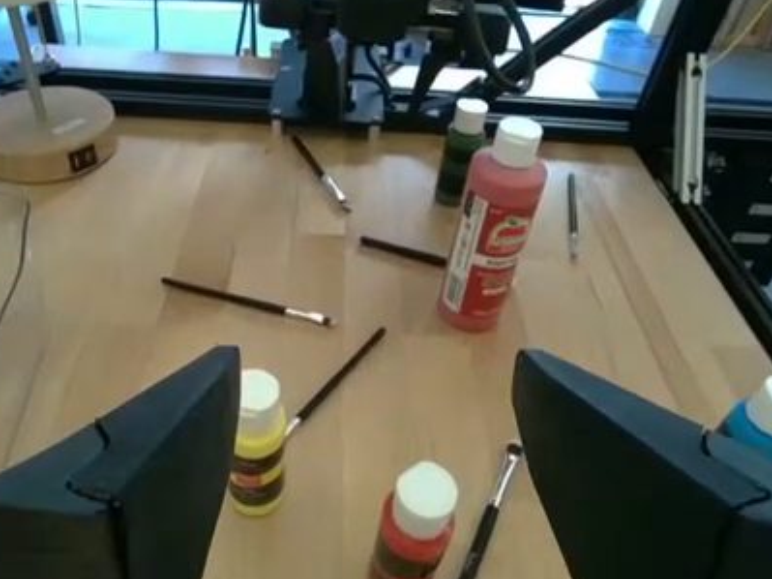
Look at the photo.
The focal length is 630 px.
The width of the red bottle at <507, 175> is 45 mm.
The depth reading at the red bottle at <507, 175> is 398 mm.
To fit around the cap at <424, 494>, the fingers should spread 25 mm.
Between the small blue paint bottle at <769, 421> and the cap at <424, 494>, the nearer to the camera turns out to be the cap.
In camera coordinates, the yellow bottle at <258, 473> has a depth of 332 mm.
